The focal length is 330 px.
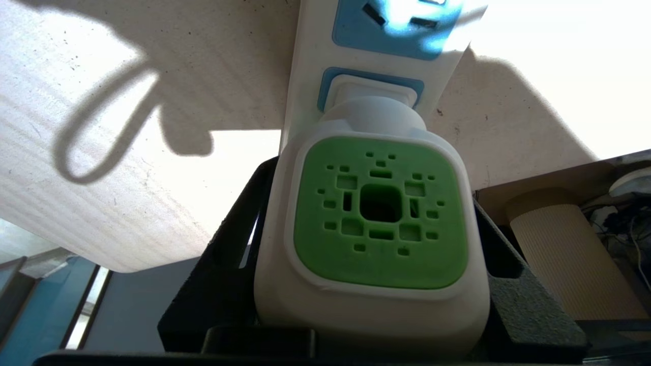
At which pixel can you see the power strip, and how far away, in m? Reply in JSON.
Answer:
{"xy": [391, 45], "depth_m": 0.123}

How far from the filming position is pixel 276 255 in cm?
7.3

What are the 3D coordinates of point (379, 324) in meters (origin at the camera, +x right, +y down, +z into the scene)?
(0.011, 0.029, 0.067)

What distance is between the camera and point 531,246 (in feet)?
3.36

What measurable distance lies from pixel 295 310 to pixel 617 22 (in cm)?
18.0

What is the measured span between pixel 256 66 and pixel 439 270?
12.9cm

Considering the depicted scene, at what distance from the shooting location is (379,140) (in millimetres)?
88

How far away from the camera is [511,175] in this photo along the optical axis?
0.721 feet

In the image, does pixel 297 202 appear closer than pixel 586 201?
Yes

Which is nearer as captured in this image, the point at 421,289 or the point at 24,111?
the point at 421,289

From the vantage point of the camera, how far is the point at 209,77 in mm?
163

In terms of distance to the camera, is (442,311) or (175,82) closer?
(442,311)

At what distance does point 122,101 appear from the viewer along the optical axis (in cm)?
17.4

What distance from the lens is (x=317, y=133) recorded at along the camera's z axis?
0.289ft

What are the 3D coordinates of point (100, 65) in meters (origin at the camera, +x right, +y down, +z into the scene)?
(-0.108, -0.056, 0.157)

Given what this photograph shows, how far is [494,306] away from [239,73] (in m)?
0.14

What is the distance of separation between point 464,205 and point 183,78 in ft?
0.48

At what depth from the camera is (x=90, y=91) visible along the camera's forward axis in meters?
0.17
